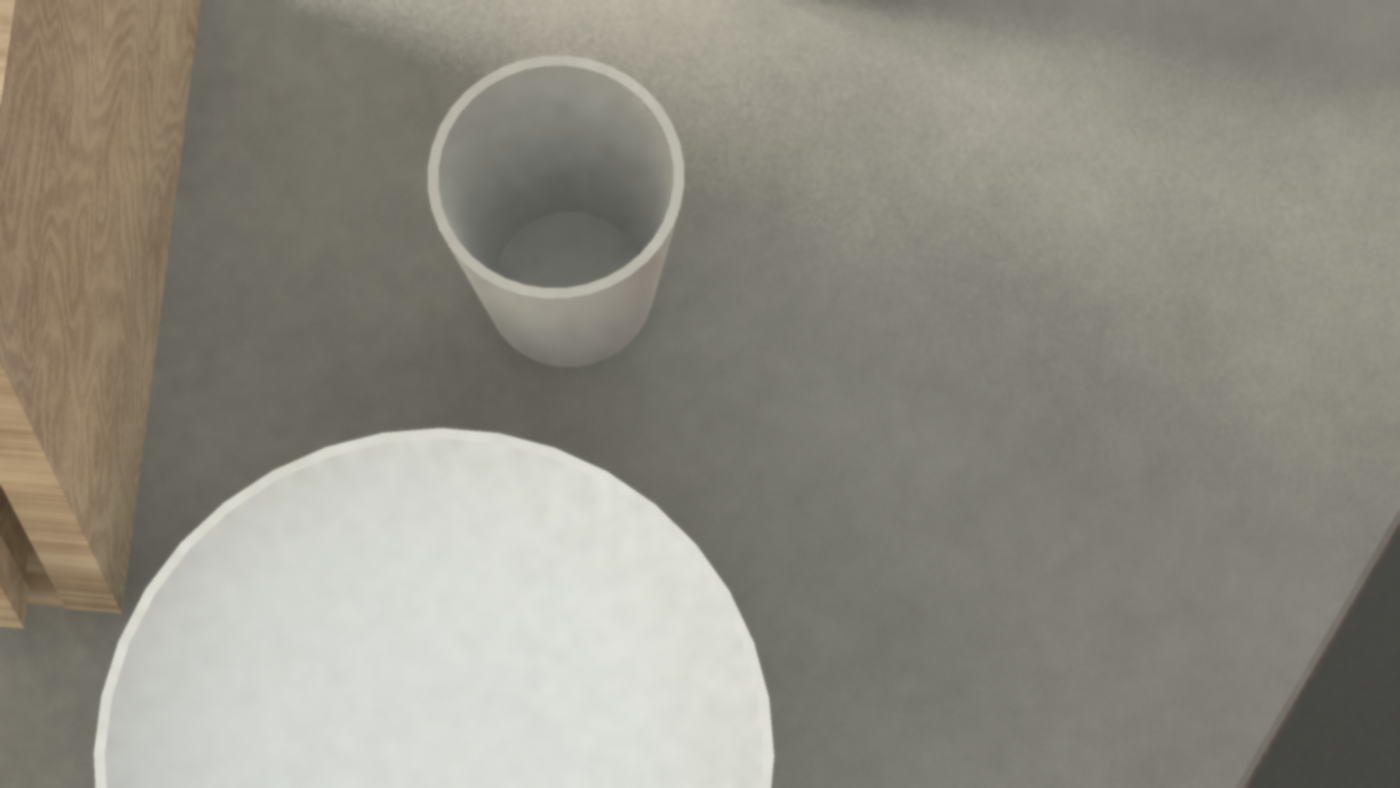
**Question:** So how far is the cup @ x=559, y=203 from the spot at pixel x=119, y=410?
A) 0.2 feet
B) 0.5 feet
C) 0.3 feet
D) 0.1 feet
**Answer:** B) 0.5 feet

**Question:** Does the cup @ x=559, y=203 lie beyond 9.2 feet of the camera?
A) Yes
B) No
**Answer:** B) No

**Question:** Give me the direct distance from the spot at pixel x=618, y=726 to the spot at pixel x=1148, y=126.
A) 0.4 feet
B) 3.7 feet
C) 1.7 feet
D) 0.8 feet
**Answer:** D) 0.8 feet

